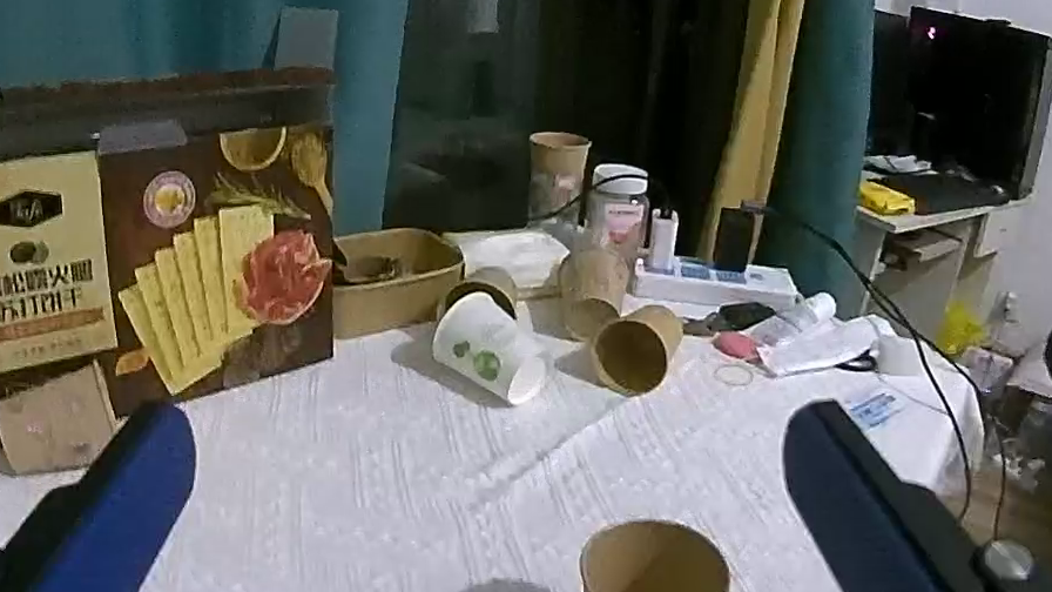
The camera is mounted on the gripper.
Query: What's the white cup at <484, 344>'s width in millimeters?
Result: 63 millimetres
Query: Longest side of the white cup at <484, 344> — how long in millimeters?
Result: 100 millimetres
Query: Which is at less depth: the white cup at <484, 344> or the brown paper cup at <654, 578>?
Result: the brown paper cup
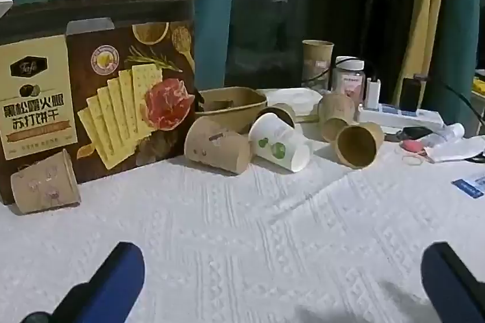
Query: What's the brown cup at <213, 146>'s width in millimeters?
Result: 62 millimetres
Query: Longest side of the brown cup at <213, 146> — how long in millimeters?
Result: 99 millimetres
